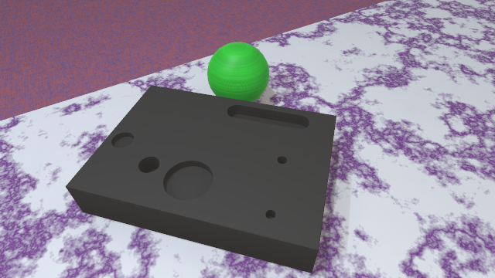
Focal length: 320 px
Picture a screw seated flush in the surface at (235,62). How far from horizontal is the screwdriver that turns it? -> 54°
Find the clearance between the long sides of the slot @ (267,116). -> 2 cm
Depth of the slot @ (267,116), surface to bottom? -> 1 cm
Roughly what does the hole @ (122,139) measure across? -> 2 cm
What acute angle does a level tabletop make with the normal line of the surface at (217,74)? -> 26°
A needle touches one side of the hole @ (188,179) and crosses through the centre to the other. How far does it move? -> 4 cm
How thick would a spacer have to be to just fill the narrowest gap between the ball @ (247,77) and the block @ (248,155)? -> 1 cm
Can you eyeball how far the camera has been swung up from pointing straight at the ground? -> 45°
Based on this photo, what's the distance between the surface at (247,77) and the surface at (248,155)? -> 9 cm
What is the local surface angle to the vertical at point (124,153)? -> 90°
